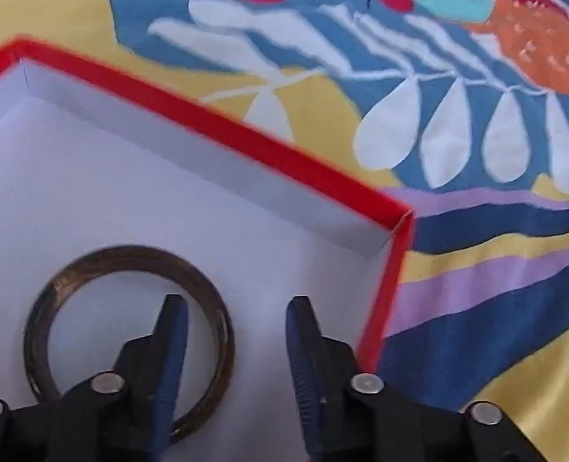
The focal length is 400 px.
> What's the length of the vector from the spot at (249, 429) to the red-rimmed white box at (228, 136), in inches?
4.3 in
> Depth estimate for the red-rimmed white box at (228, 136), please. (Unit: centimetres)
15.4 cm
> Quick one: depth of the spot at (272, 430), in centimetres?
12.8 cm
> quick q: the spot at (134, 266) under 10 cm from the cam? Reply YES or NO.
NO
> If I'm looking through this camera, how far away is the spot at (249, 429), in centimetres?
12.8 cm
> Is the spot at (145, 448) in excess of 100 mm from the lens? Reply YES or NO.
NO
